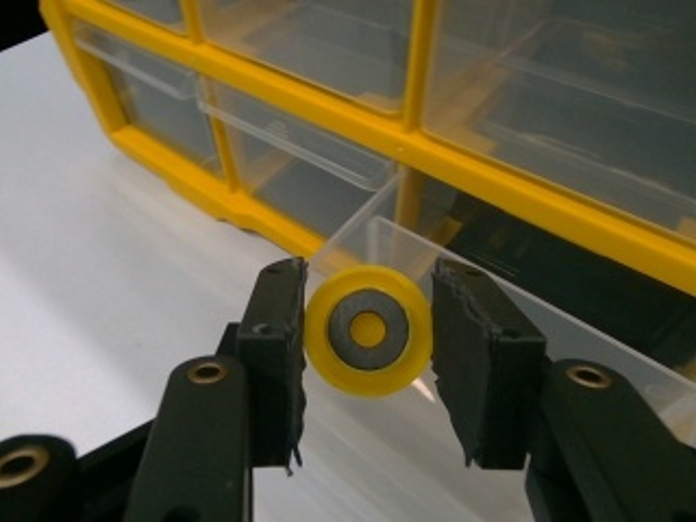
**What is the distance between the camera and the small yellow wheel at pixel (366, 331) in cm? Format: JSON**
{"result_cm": 8.6}

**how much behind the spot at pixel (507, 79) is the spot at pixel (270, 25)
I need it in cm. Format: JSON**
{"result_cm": 4.5}

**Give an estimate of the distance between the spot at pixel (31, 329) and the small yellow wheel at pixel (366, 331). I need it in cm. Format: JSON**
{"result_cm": 25.9}

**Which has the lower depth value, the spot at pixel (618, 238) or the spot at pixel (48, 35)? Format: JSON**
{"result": "spot at pixel (618, 238)"}

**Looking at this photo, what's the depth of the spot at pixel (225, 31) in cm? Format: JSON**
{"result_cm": 21.2}

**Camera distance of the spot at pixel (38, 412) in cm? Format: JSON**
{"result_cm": 23.2}

